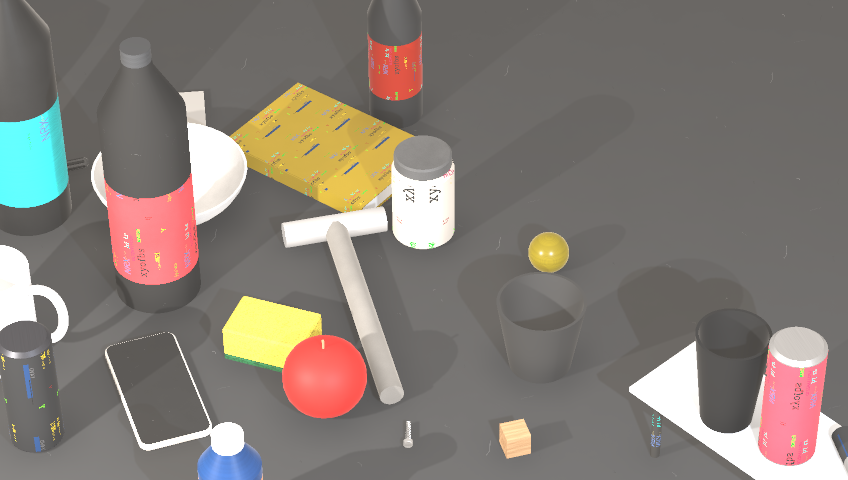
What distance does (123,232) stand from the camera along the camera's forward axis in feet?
8.536

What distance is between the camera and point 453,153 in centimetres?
285.9

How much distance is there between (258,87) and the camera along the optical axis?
9.686 feet

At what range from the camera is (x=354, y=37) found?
302.4cm

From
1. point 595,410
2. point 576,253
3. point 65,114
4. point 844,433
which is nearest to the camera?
point 844,433

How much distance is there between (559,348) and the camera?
2.543m

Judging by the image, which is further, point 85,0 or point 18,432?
point 85,0

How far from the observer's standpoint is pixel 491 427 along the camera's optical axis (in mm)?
2535

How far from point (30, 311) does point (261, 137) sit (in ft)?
1.309

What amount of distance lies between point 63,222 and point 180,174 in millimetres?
257

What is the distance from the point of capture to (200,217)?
2.718 metres

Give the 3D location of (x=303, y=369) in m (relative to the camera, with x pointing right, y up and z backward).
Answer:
(-0.117, -0.126, -2.500)

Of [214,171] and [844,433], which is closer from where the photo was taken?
[844,433]

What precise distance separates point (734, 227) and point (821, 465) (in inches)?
17.29

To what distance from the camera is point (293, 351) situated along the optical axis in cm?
252.3

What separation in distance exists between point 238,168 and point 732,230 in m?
0.537

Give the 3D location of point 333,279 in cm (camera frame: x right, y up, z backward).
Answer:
(-9.5, -4.1, -270.2)
